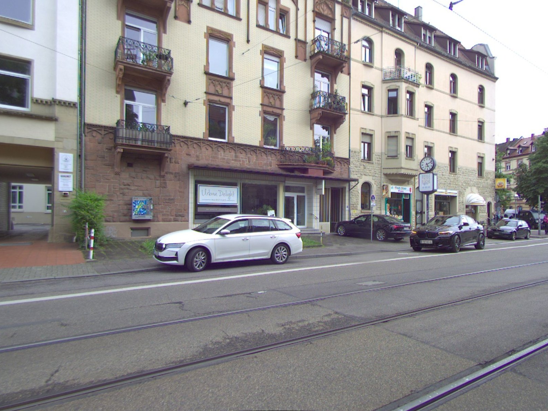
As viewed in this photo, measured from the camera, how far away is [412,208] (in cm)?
2762

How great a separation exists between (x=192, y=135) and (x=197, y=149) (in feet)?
2.32

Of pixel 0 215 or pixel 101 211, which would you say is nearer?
pixel 101 211

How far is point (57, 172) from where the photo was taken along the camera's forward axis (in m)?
14.4

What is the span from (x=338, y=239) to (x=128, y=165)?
1102 centimetres

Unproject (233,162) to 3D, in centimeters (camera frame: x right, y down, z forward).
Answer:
(-229, -230, 1903)

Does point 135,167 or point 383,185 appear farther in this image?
point 383,185

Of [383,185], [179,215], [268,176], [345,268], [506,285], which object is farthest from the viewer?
[383,185]

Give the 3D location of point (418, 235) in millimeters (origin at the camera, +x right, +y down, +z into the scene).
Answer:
(6530, 1293, 15118)

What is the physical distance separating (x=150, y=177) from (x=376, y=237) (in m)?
12.6

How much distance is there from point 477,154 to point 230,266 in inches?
1328

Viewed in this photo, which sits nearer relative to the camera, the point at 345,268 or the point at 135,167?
the point at 345,268

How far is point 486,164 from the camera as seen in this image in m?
34.7

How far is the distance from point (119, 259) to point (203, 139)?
9.41 m

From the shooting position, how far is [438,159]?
1183 inches

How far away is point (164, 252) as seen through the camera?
29.1 feet

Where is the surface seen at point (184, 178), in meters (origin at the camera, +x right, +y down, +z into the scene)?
(-4.60, -1.33, 17.50)

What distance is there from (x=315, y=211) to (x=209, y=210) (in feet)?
22.7

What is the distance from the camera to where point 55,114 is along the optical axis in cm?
1434

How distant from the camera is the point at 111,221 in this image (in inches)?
616

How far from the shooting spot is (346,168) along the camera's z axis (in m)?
23.8

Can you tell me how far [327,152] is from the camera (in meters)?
22.5

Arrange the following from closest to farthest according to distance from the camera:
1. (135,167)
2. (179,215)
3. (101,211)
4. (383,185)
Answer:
1. (101,211)
2. (135,167)
3. (179,215)
4. (383,185)
